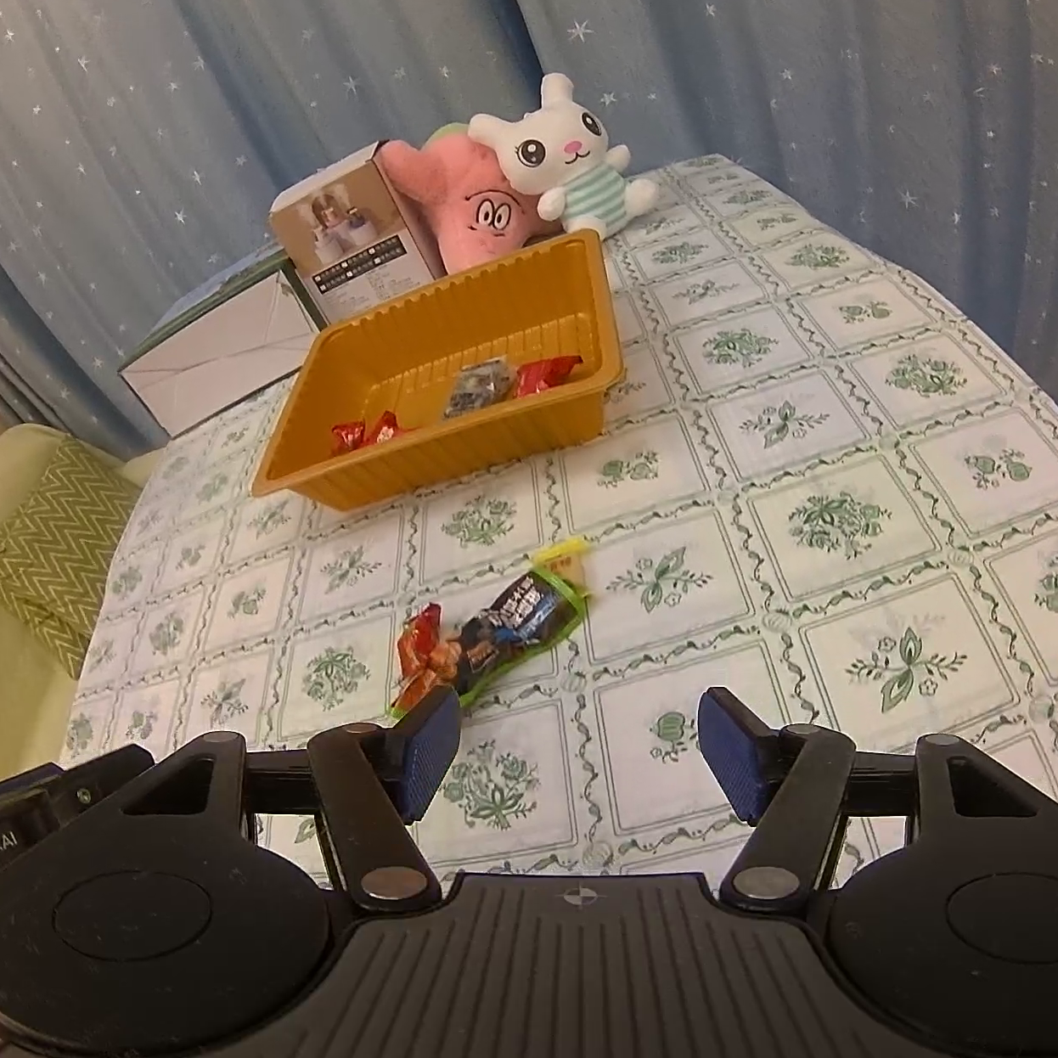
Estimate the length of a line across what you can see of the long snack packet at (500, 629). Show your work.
True size ~ 10.8 cm
Edge pixels: (402, 677), (585, 589)
Size in the image = sqrt((585 - 402)**2 + (677 - 589)**2) = 203 px
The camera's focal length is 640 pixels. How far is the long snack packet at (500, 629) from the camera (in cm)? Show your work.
Distance = focal length * true size / size in the image = 640 * 10.8 / 203 = 34.0 cm
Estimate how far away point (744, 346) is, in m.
0.423
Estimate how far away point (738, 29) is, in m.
0.594
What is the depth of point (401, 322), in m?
0.512
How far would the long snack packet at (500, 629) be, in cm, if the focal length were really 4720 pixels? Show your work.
Distance = focal length * true size / size in the image = 4720 * 10.8 / 203 = 251.1 cm
